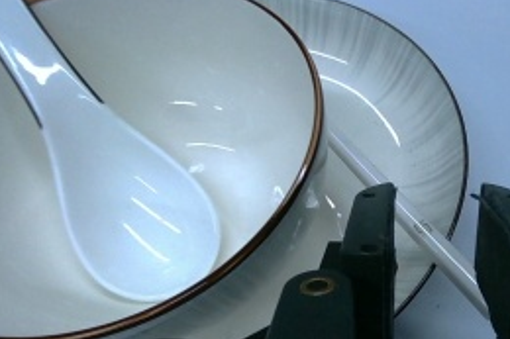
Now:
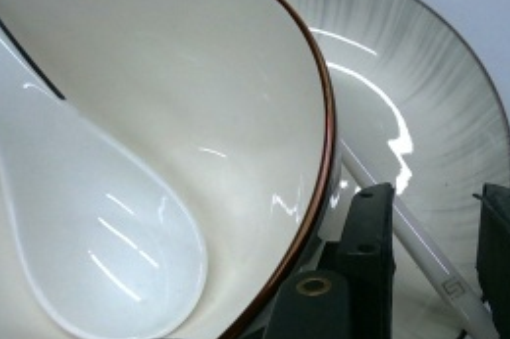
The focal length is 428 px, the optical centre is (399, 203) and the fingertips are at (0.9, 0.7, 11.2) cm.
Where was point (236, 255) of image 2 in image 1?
[241, 228]
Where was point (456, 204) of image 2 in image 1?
[422, 179]
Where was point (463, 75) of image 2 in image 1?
[422, 76]
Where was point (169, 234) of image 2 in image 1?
[188, 210]
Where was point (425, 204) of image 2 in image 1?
[399, 181]
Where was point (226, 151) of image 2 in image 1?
[233, 146]
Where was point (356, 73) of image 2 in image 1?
[336, 81]
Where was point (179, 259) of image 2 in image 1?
[196, 232]
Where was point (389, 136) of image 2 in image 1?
[367, 128]
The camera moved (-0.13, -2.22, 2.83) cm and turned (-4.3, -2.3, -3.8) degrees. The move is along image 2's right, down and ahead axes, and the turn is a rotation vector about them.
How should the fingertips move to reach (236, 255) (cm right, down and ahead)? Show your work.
Match in image 1: (241, 228)
Lens distortion: small
Corrected for the turn = (241, 228) rotated by (4.3, 2.3, 3.8) degrees = (260, 186)
Parallax in y = 186 - 255 = -69 px
Pixels from centre = 186 - 203 = -17 px
Depth = (focal length × move down - pixels from centre × move ahead) / parallax = (428 × (-2.22) - (-17) × 2.83) / (-69) = (-950.16 - (-48.11)) / (-69) = -902.05 / (-69) = 13.1 cm
Right of the camera = (x - centre x) × depth / focal length = (236 - 399) × 13.1 / 428 = -5.0 cm
Down from the camera = (y - centre y) × depth / focal length = (255 - 203) × 13.1 / 428 = 1.6 cm
From the fingertips = (right, down, depth) - fingertips = (-5.0, 1.6, 13.1) - (0.9, 0.7, 11.2) = (-5.9, 0.9, 1.9) cm
Would closing now pinch that exact spot? no
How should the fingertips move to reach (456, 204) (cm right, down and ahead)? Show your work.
Match in image 1: (422, 179)
Lens distortion: small
Corrected for the turn = (422, 179) rotated by (4.3, 2.3, 3.8) degrees = (442, 149)
Parallax in y = 149 - 204 = -55 px
Pixels from centre = 149 - 203 = -54 px
Depth = (focal length × move down - pixels from centre × move ahead) / parallax = (428 × (-2.22) - (-54) × 2.83) / (-55) = (-950.16 - (-152.82)) / (-55) = -797.34 / (-55) = 14.5 cm
Right of the camera = (x - centre x) × depth / focal length = (456 - 399) × 14.5 / 428 = 1.9 cm
Down from the camera = (y - centre y) × depth / focal length = (204 - 203) × 14.5 / 428 = 0.0 cm
From the fingertips = (right, down, depth) - fingertips = (1.9, 0.0, 14.5) - (0.9, 0.7, 11.2) = (1.0, -0.7, 3.3) cm
Would closing now pinch that exact spot? no
